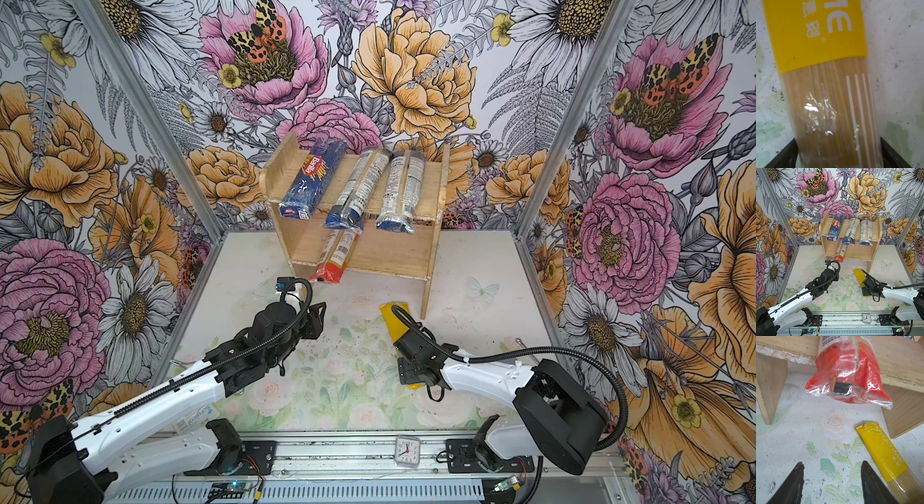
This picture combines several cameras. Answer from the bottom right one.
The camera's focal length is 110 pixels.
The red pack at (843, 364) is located 8 cm from the end effector's fingertips.
